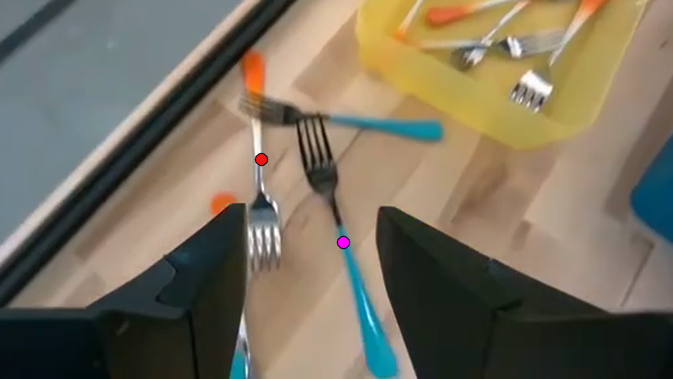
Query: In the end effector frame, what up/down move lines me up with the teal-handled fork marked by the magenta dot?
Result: Down by 12.3 cm
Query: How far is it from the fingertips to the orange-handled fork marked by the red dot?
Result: About 24.6 cm
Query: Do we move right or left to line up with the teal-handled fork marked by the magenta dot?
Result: Right
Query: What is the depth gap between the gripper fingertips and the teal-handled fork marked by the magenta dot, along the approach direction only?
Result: About 18.4 cm
